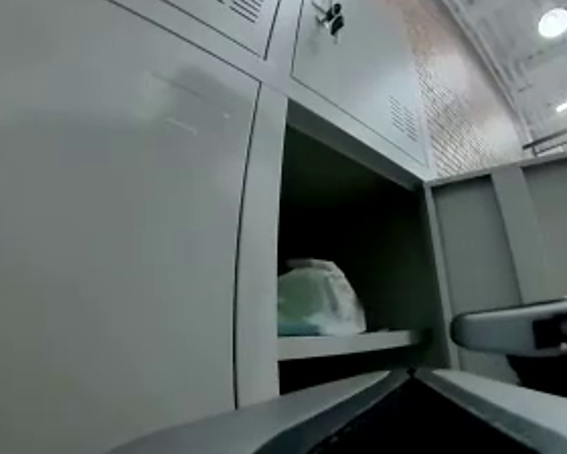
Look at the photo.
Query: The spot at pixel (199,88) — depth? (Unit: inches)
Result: 9.1 in.
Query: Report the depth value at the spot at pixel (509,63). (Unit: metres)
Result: 3.443 m.
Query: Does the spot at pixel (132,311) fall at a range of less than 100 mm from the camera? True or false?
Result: False.
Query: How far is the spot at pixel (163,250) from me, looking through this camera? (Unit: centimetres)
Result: 18.6 cm.
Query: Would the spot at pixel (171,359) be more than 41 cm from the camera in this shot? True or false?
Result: False.
